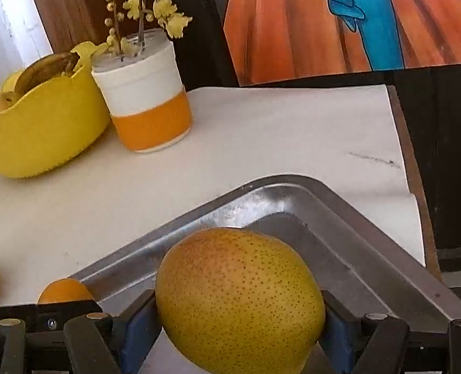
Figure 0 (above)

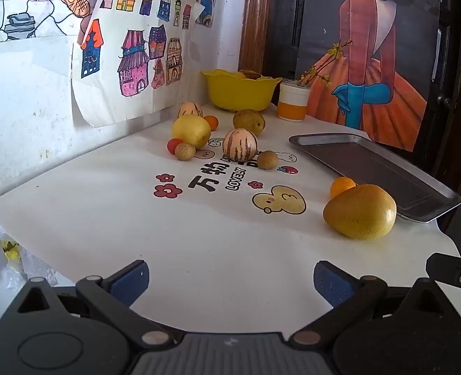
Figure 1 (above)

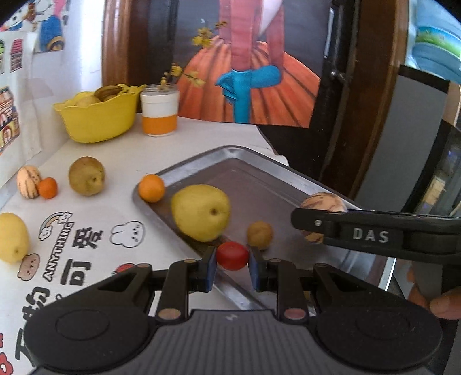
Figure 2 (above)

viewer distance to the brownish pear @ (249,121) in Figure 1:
465 millimeters
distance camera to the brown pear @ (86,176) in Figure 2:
226 millimeters
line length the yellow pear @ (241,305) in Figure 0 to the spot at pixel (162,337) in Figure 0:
107 millimeters
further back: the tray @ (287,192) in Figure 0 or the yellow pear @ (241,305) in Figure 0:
the tray
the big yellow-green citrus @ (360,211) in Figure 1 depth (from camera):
213 millimeters
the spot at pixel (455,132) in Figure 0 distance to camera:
691 millimeters
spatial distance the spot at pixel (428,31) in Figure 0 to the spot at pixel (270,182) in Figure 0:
535 millimeters
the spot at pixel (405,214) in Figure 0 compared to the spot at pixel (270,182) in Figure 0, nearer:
the spot at pixel (405,214) in Figure 0
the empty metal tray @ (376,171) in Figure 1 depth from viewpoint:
395 millimeters
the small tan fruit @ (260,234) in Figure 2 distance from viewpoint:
201 millimeters
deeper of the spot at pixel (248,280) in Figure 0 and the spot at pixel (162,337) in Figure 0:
the spot at pixel (162,337) in Figure 0
